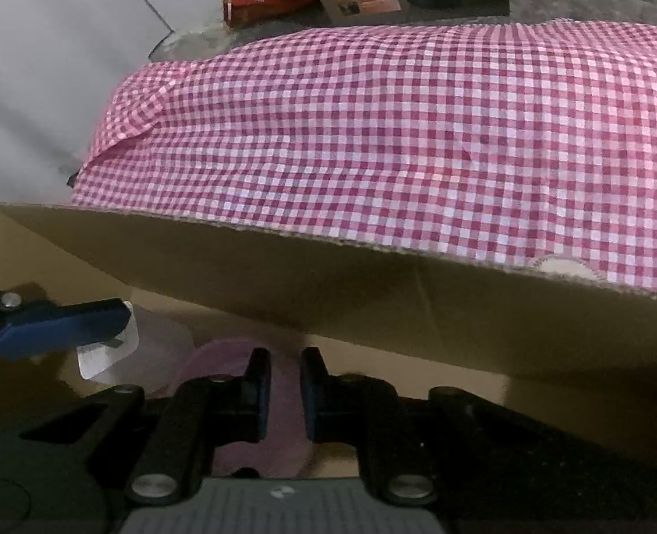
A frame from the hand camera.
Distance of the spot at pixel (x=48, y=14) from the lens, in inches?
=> 33.5
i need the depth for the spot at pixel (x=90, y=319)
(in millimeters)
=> 143
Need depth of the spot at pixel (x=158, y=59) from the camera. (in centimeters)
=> 122.9
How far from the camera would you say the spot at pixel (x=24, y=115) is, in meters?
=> 0.885
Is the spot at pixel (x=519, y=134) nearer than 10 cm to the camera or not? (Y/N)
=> N
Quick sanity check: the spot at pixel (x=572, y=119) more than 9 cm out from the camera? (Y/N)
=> Y
